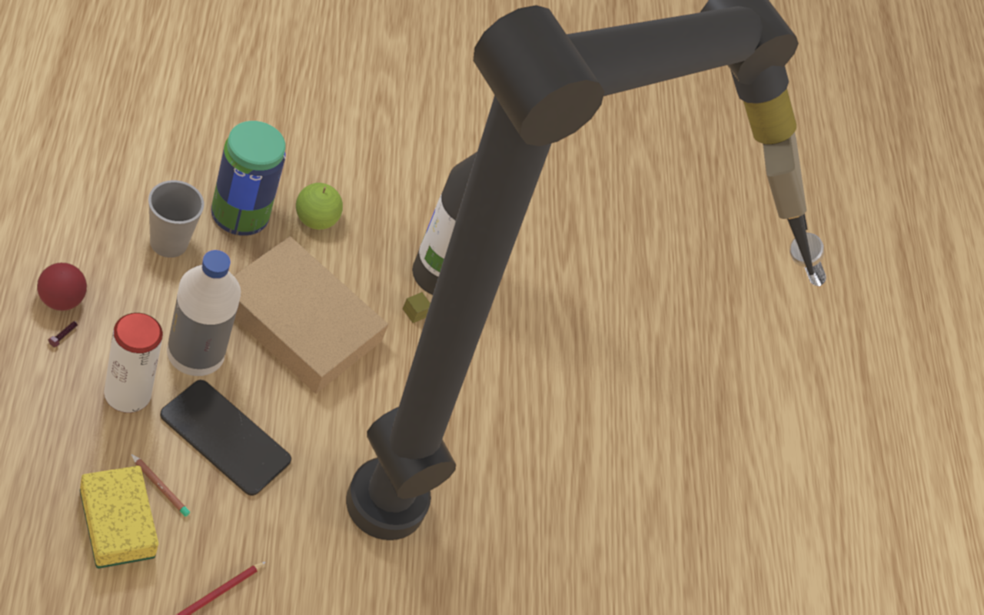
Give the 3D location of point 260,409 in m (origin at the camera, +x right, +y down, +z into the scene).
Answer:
(-0.273, 0.120, 1.778)

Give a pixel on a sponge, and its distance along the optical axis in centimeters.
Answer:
(118, 516), 161.3 centimeters

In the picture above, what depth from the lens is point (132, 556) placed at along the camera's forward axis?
5.282 ft

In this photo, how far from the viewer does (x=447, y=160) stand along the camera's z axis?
2.088 m

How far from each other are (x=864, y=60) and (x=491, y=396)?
997 millimetres

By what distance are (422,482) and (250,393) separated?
274 mm

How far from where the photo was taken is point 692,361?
2005 mm

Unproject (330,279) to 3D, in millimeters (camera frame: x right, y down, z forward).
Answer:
(-200, -35, 1865)

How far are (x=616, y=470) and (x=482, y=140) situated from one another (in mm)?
762

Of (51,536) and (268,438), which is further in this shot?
(268,438)

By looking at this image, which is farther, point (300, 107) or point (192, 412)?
point (300, 107)

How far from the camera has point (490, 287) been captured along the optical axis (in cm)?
134.6

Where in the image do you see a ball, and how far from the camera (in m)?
(61, 286), 1.737 m

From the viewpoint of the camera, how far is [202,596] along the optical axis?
1625mm

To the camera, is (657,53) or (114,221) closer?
(657,53)

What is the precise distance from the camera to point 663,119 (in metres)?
2.259

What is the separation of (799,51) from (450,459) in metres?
1.137

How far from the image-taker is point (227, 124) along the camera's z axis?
201.4 cm

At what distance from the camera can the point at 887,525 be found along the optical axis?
194.0 cm
